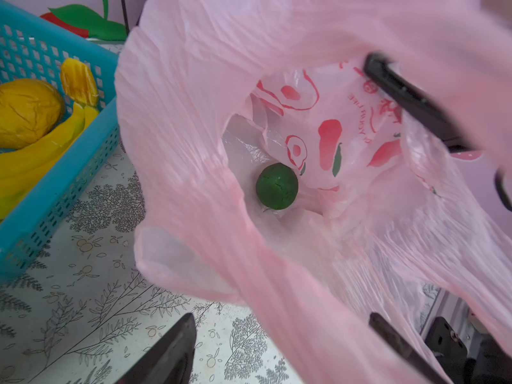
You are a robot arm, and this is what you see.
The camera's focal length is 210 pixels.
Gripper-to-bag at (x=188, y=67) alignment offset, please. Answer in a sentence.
That's 4.7 cm left and 9.5 cm up.
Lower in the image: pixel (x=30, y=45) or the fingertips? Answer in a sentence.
The fingertips are lower in the image.
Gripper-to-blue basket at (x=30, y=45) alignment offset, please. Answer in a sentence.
That's 27.7 cm left and 12.5 cm up.
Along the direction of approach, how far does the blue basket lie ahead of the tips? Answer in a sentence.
That'd be 22.8 cm.
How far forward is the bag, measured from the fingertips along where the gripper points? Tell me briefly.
Roughly 6.7 cm.
